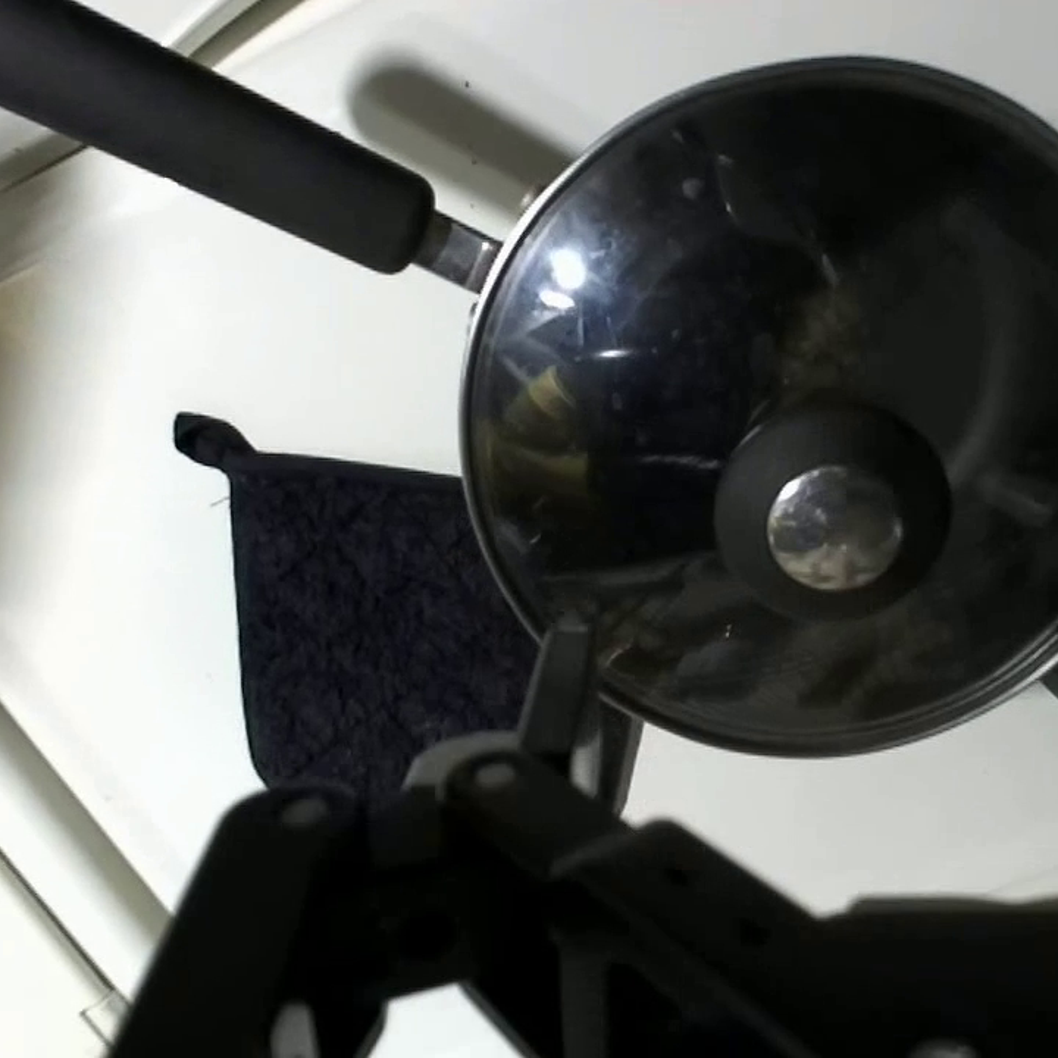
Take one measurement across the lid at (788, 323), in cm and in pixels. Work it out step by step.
Real span ≈ 18.8 cm
Endpoints: (704, 85), (934, 730)
Apparent span = √((934 − 704)² + (730 − 85)²) = 685 px
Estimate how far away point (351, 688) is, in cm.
43.5
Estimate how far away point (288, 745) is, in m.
0.446
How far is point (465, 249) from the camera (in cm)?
27.8
